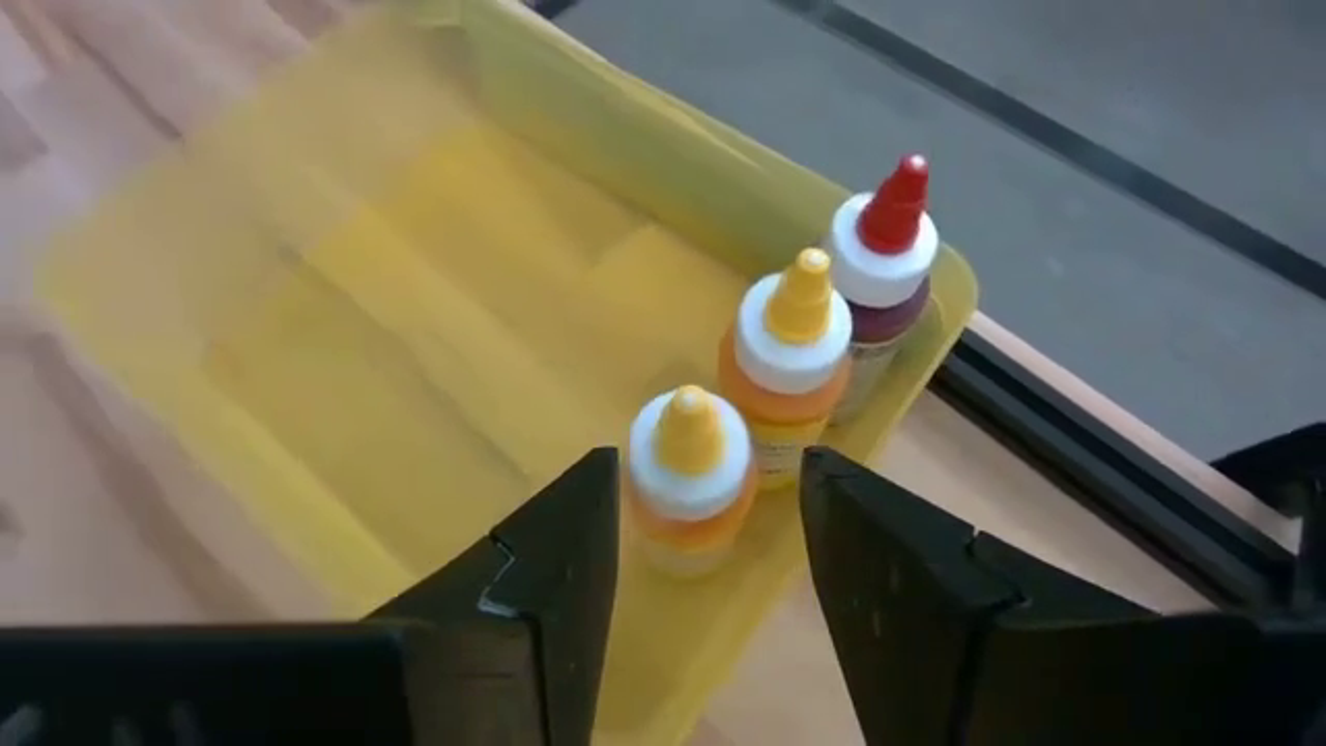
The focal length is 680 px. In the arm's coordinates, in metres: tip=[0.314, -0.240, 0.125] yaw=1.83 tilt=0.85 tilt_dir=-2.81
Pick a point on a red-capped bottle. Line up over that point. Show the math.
Red-capped bottle: at (891, 260)
Spot straight below the gripper: (722, 609)
Gap right in the image ≈ 0.046 m
Gap up in the image ≈ 0.068 m
Image right, in the arm's axes = (cos(yaw), sin(yaw)) = (cos(1.83), sin(1.83)) = (-0.256, 0.967)
Image up, in the arm's axes = (-sin(yaw), cos(yaw)) = (-0.967, -0.256)
Move = gap right × image right + gap up × image up = 0.046 × (-0.256, 0.967) + 0.068 × (-0.967, -0.256) = (-0.078, 0.027) m
Goal = tip + move = (0.314, -0.240) + (-0.078, 0.027) = (0.236, -0.213) m
Length of the move = √((-0.078)² + 0.027²) = 0.083 m
Lined up before the move (within 0.02 m)? 0.083 ≥ 0.02, so no
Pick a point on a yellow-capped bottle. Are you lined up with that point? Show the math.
Yellow-capped bottle: at (690, 475)
Spot straight below the gripper: (722, 609)
Gap right in the image ≈ -0.006 m
Gap up in the image ≈ 0.013 m
Image right, in the arm's axes = (cos(yaw), sin(yaw)) = (cos(1.83), sin(1.83)) = (-0.256, 0.967)
Image up, in the arm's axes = (-sin(yaw), cos(yaw)) = (-0.967, -0.256)
Move = gap right × image right + gap up × image up = -0.006 × (-0.256, 0.967) + 0.013 × (-0.967, -0.256) = (-0.011, -0.009) m
Goal = tip + move = (0.314, -0.240) + (-0.011, -0.009) = (0.303, -0.249) m
Length of the move = √((-0.011)² + (-0.009)²) = 0.014 m
Lined up (within 0.02 m)? 0.014 < 0.02, so yes
